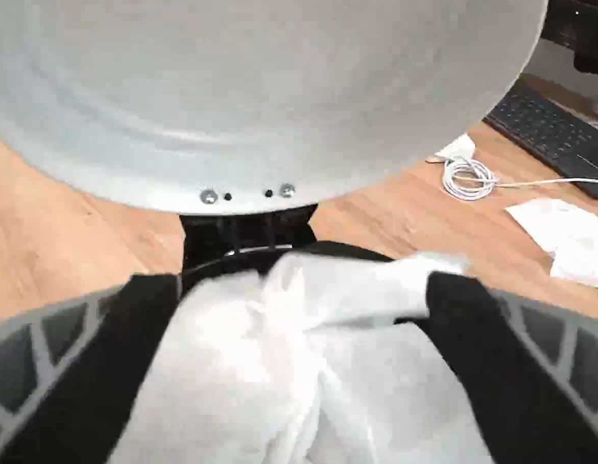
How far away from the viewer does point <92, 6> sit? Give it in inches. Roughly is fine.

6 in

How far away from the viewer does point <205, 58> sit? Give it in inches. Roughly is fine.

7 in

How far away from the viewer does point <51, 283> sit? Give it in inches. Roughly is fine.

19 in

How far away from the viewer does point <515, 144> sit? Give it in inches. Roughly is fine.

29 in

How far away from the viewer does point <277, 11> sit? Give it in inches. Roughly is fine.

7 in

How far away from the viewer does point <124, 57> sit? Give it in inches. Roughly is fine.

7 in

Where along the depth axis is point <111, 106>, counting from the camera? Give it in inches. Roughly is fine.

7 in

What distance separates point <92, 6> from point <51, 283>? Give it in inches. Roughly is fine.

16 in

